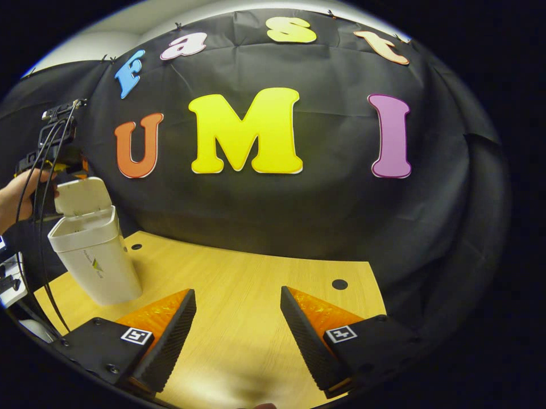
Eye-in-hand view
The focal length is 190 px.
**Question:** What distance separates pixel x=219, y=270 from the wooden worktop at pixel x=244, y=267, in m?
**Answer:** ~0.084 m

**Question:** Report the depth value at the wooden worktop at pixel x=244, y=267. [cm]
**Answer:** ~57.6 cm

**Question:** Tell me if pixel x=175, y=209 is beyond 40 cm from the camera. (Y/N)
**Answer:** Y

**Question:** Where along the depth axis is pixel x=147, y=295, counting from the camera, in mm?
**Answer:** ~372 mm

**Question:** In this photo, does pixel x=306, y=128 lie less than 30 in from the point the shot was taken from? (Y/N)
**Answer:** Y

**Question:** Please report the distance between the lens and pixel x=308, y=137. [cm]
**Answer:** ~46.4 cm

